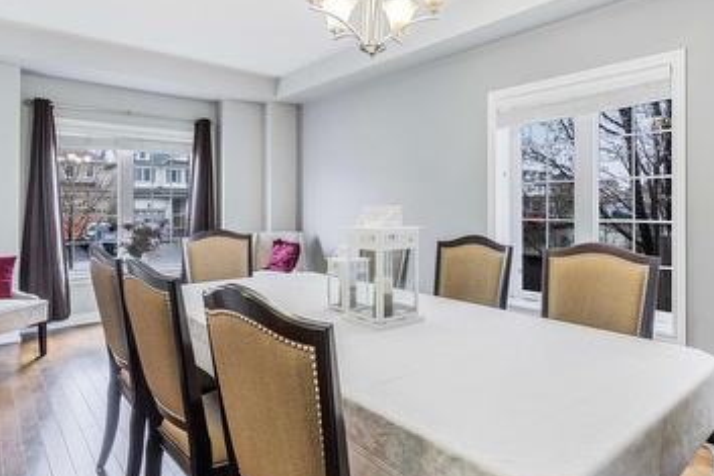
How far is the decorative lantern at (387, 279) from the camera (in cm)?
183.1
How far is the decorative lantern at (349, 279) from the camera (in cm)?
193.0
